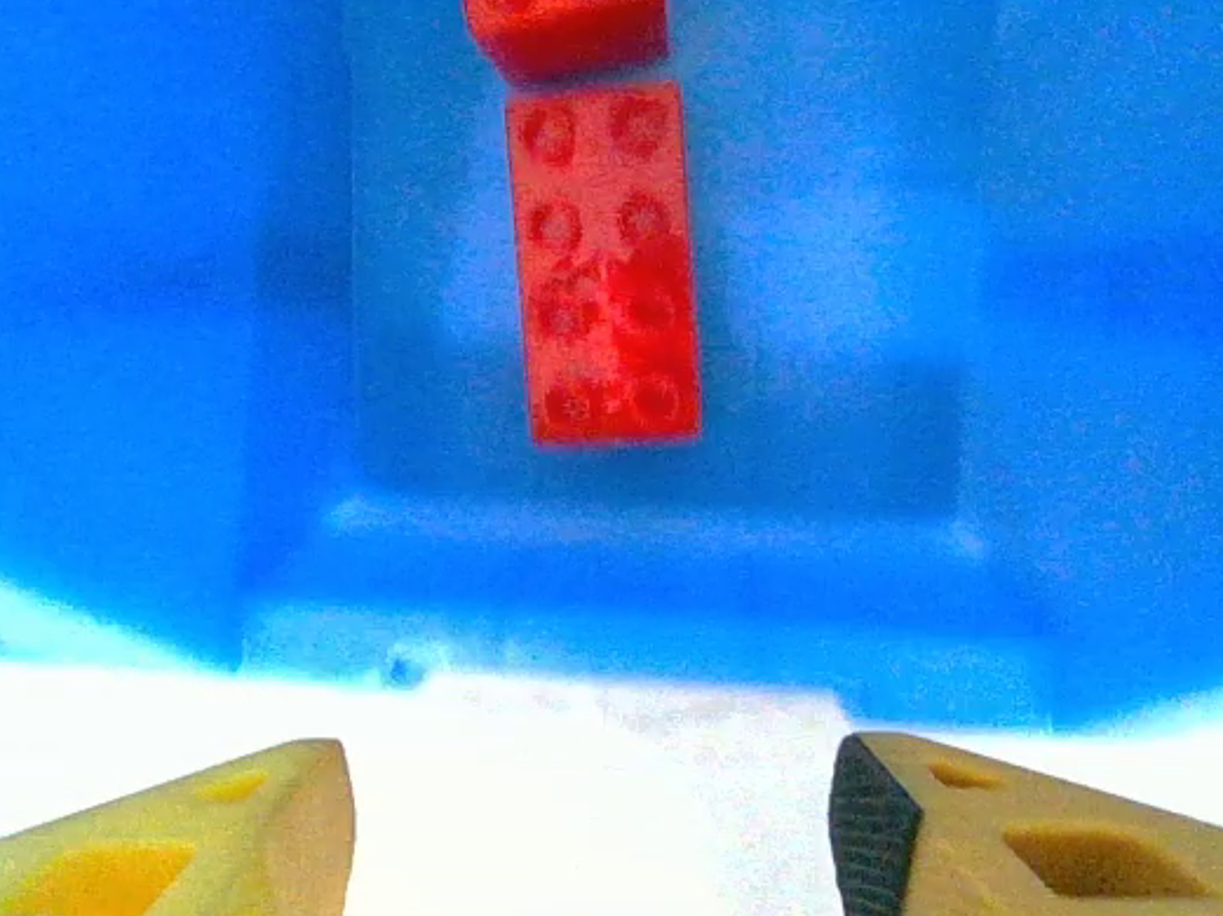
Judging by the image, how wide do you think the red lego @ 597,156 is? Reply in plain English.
In reality, the red lego @ 597,156 is 3.1 centimeters wide.
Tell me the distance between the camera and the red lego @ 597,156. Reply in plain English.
As far as I can tell, the red lego @ 597,156 is 16.4 centimeters from the camera.
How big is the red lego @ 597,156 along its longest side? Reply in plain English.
The longest visible dimension of the red lego @ 597,156 is 6.2 centimeters.
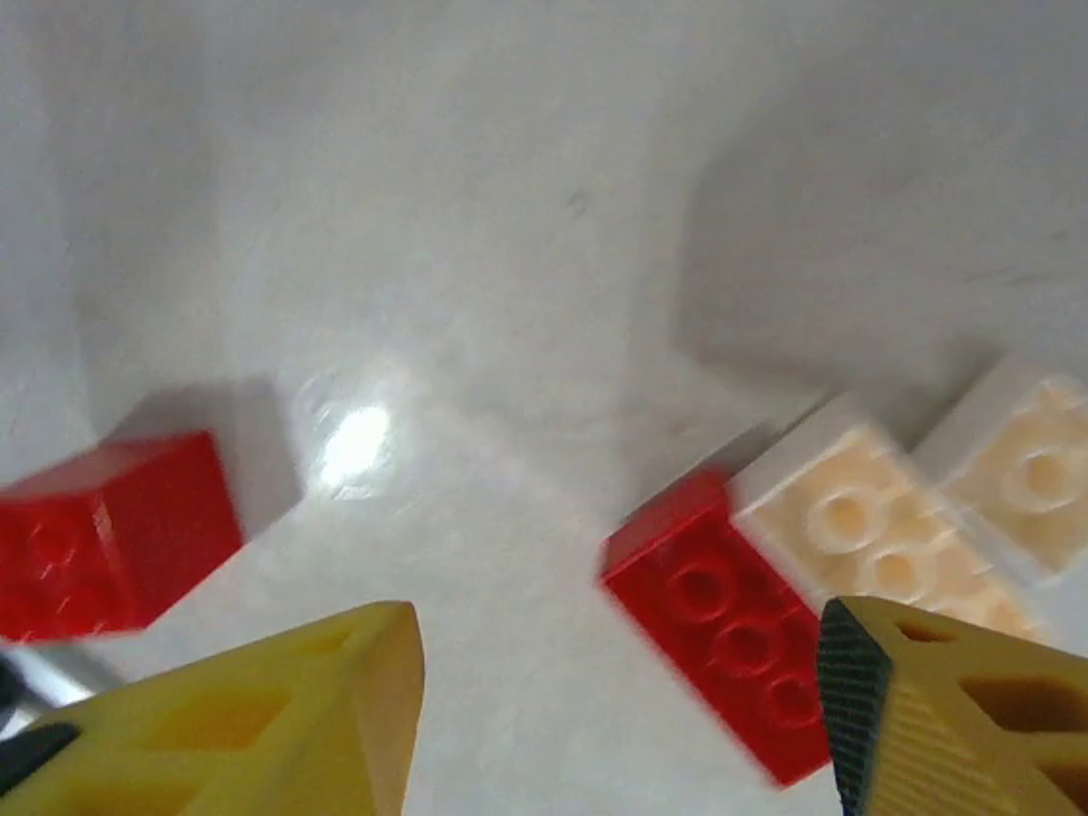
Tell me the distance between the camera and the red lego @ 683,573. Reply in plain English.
As far as I can tell, the red lego @ 683,573 is 15.7 centimeters from the camera.
